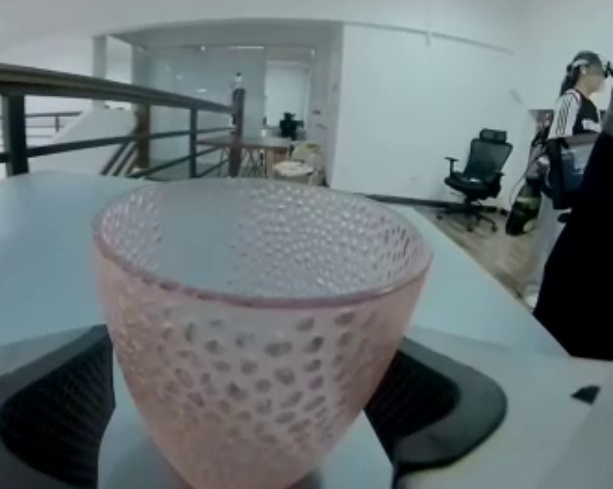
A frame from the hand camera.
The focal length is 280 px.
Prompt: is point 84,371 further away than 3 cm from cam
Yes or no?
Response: Yes

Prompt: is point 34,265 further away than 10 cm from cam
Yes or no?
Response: Yes

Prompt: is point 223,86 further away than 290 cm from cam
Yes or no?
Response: Yes

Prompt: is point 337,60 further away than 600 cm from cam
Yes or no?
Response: No

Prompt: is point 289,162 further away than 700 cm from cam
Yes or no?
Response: No

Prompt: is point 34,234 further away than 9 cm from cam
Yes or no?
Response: Yes

